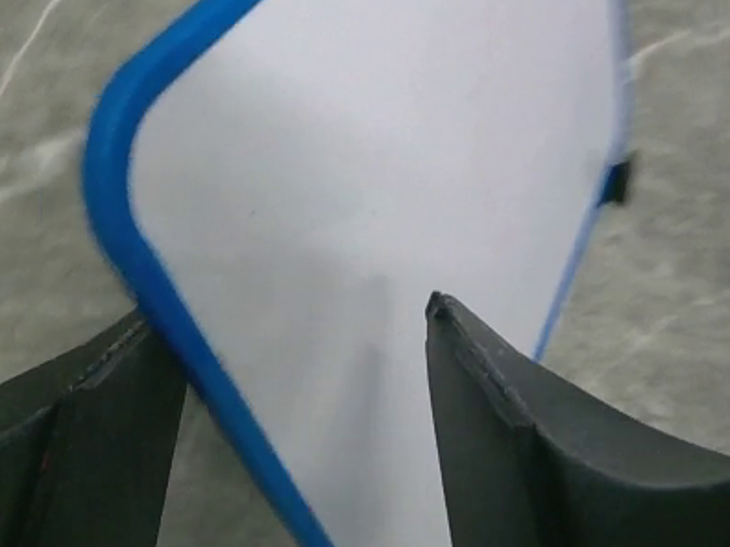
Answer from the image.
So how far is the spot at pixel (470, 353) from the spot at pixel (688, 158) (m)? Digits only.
0.449
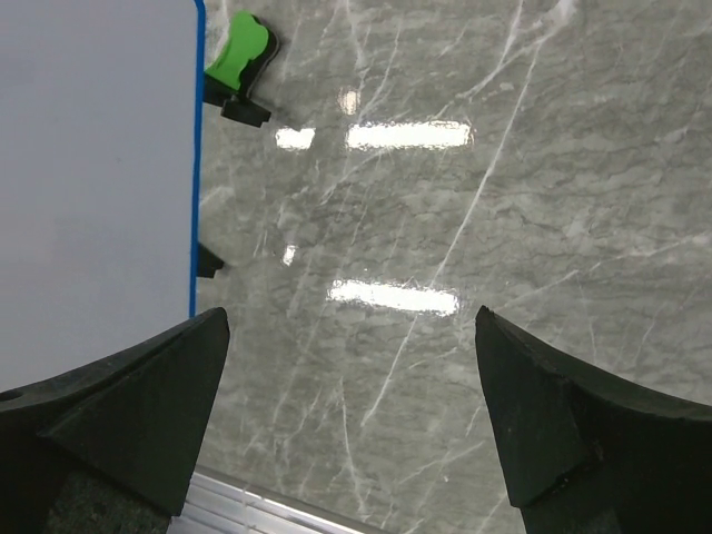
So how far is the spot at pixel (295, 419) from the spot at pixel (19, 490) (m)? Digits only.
0.380
